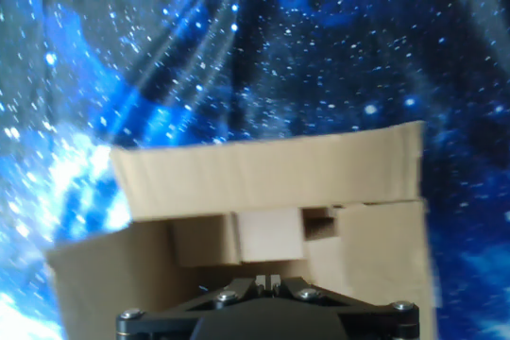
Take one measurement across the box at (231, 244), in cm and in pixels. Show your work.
Actual size ≈ 25.0 cm
Opposite edges: (47, 258), (425, 231)
Size in the image = √((425 − 47)² + (258 − 231)²) = 379 px
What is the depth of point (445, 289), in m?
0.43
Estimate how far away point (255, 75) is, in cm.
42.5
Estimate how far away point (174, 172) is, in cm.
28.3
